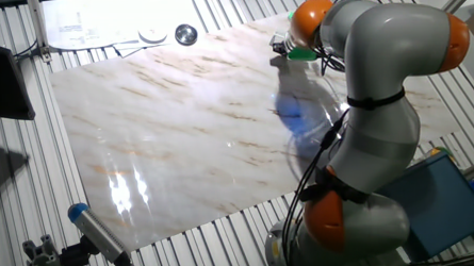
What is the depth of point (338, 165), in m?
0.970
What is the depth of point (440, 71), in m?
0.877
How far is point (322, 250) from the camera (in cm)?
99.5
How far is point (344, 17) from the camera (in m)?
1.033
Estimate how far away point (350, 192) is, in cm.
94.4
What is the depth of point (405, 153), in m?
0.914
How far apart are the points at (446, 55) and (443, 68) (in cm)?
2.8
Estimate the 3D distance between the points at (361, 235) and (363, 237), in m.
0.006
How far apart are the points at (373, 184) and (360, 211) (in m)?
0.060
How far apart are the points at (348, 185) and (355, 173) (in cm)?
2.6
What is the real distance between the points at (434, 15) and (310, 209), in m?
0.433
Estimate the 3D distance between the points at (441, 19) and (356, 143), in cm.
26.7
